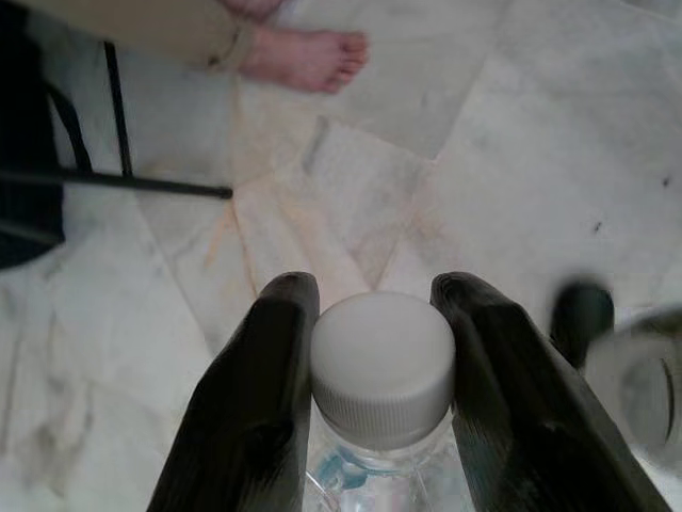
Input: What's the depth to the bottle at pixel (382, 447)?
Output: 76 millimeters.
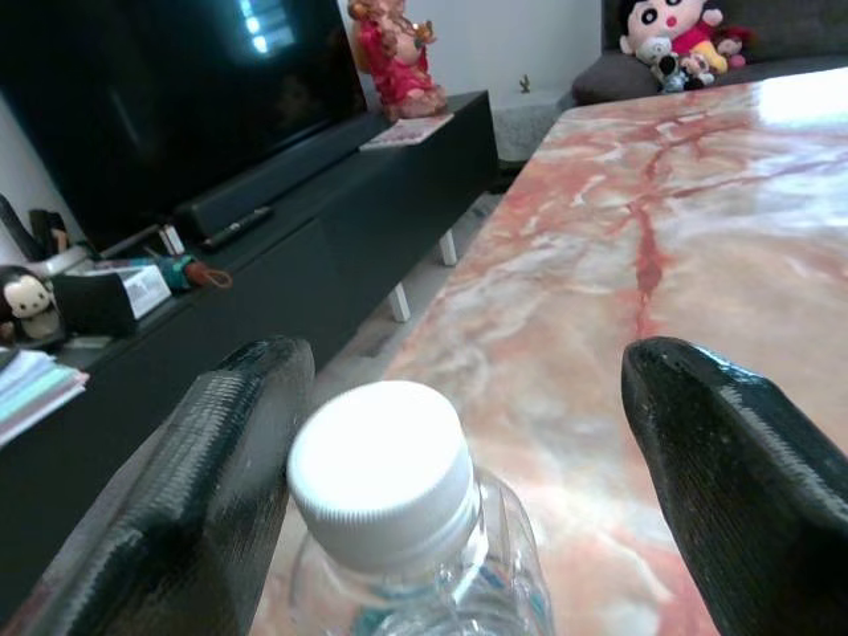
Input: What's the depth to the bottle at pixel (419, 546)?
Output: 75 millimeters.
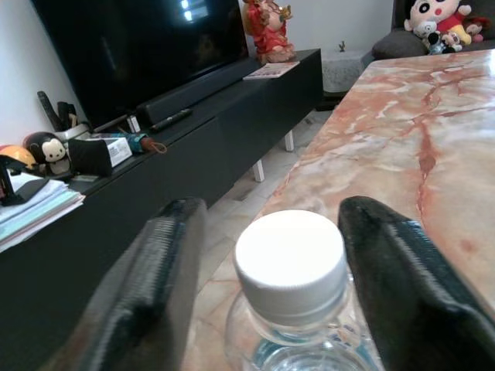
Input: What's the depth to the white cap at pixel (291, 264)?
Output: 77 millimeters.
